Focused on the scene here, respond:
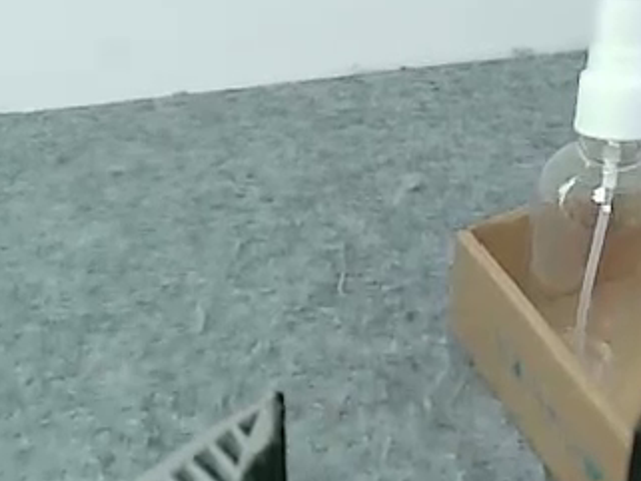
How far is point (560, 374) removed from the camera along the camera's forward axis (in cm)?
25.4

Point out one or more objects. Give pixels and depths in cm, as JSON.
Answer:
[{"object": "box", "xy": [536, 364], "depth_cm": 26.6}]

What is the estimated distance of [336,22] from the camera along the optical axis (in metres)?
0.533

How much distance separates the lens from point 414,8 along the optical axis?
53.6cm

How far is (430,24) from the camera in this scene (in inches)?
21.39

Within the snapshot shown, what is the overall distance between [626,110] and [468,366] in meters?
0.102

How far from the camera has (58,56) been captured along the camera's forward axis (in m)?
0.521

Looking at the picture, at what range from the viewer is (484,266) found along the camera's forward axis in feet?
0.930

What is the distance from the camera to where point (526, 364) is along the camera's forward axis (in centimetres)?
27.1

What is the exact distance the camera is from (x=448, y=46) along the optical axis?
54.9 centimetres

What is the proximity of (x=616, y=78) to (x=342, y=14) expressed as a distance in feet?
1.002

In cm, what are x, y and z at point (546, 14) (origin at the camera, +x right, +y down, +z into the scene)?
(13.7, -13.7, 54.8)

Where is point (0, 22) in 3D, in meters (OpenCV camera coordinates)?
(-0.172, -0.117, 0.506)
